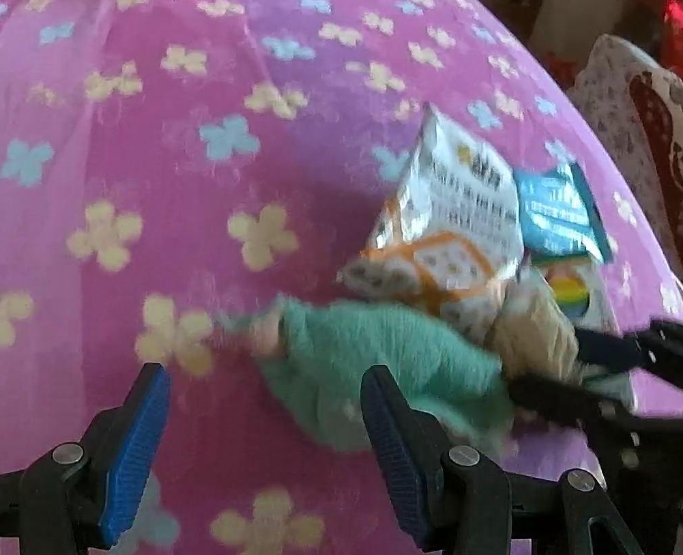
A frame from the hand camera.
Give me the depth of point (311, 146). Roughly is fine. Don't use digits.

Two hundred fifty-eight millimetres

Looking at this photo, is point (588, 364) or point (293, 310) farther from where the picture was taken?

Point (588, 364)

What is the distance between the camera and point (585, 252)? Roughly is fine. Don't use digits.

Two hundred forty-five millimetres

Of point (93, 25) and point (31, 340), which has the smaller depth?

Point (31, 340)

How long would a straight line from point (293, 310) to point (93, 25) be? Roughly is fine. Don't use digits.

Three hundred nineteen millimetres

